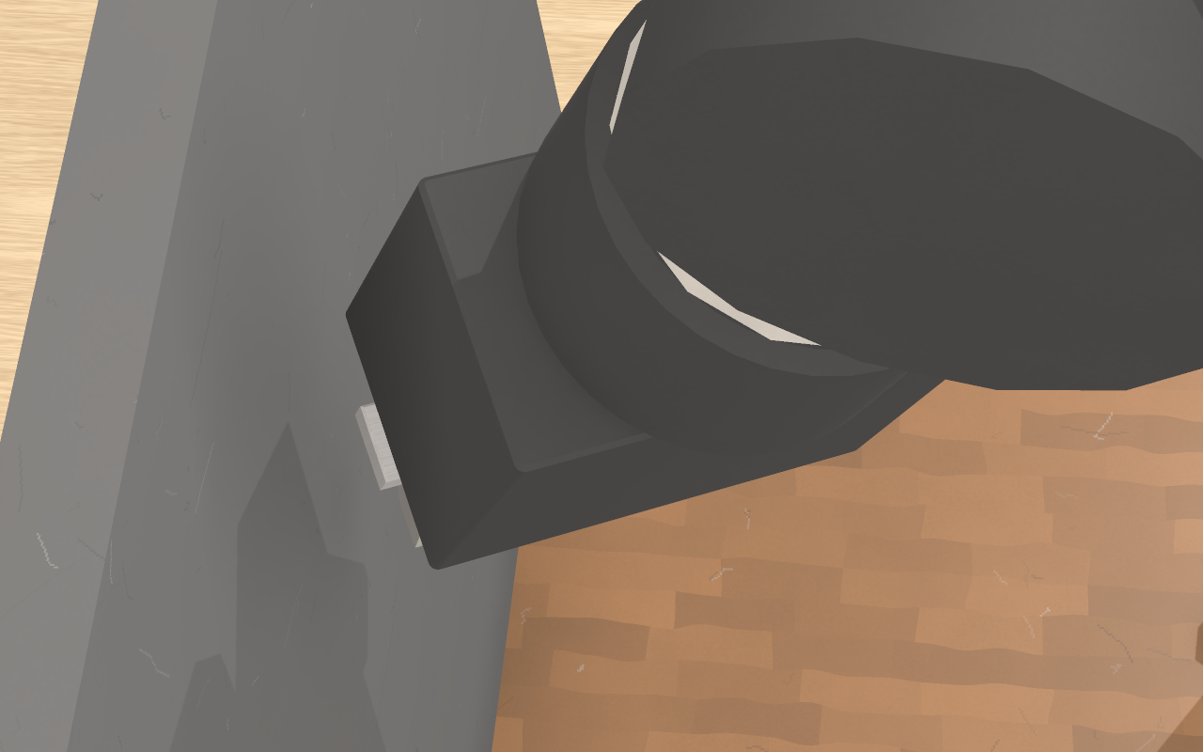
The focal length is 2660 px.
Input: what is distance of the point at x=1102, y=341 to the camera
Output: About 32.3cm
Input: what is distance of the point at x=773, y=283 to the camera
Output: About 33.3cm
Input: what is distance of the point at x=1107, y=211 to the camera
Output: About 29.5cm
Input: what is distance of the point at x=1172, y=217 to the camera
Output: About 29.2cm
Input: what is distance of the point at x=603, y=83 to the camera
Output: About 38.6cm
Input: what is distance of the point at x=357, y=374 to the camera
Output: About 54.9cm
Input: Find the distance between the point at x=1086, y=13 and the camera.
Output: About 27.7cm
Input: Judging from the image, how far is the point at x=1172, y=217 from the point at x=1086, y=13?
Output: About 2.8cm
